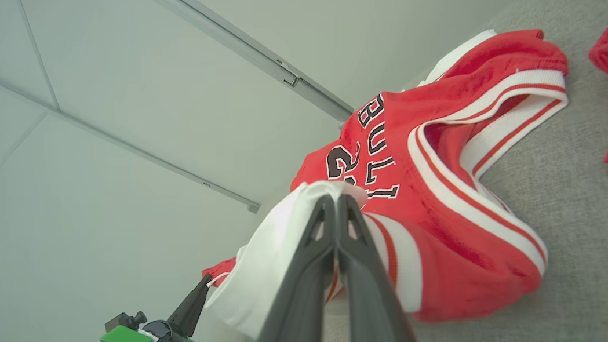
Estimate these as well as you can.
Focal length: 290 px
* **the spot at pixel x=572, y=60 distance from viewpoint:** 5.7in
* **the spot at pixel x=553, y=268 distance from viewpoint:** 4.4in
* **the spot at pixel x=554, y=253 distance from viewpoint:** 4.5in
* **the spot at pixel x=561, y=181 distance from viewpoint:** 4.9in
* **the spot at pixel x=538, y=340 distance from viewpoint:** 4.2in
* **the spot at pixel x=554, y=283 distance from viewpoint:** 4.3in
